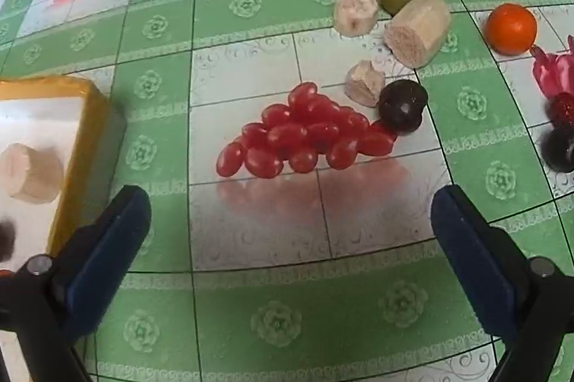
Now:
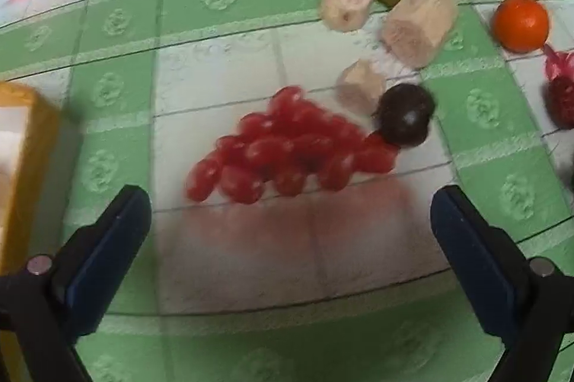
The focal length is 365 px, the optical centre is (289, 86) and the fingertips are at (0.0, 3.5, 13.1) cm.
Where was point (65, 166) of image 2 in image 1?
[111, 149]
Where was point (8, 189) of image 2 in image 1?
[62, 167]
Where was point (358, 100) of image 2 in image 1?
[362, 94]
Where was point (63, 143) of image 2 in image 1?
[109, 130]
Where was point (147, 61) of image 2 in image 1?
[183, 60]
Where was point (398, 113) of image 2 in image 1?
[394, 105]
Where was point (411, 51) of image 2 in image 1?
[409, 53]
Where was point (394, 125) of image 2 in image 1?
[391, 115]
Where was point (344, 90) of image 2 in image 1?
[351, 86]
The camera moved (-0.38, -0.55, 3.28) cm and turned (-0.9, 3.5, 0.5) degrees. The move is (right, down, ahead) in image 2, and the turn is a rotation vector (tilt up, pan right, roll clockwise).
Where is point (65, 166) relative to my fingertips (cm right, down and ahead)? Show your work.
Same point in image 1: (111, 149)
Lens distortion: too large to triangulate
Estimated depth ≈ 14.9 cm
Right of the camera ≈ -10.8 cm
Down from the camera ≈ 3.9 cm
From the fingertips = (right, down, depth) − fingertips = (-10.8, 3.9, 14.9) − (0.0, 3.5, 13.1) = (-10.8, 0.4, 1.8) cm
Between the fingers? no
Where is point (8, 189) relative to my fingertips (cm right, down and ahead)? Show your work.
Same point in image 1: (62, 167)
Lens distortion: too large to triangulate
Estimated depth ≈ 14.0 cm
Right of the camera ≈ -14.4 cm
Down from the camera ≈ 5.3 cm
From the fingertips = (right, down, depth) − fingertips = (-14.4, 5.3, 14.0) − (0.0, 3.5, 13.1) = (-14.4, 1.8, 0.9) cm
Between the fingers? no
